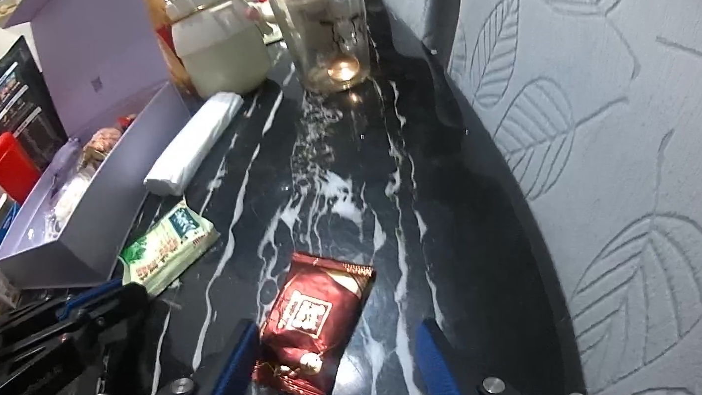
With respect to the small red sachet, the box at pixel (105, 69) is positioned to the left in the frame.
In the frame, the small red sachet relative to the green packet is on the right.
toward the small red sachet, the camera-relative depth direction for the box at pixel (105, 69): closer
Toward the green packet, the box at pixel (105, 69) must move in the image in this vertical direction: down.
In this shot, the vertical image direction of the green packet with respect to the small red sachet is up.
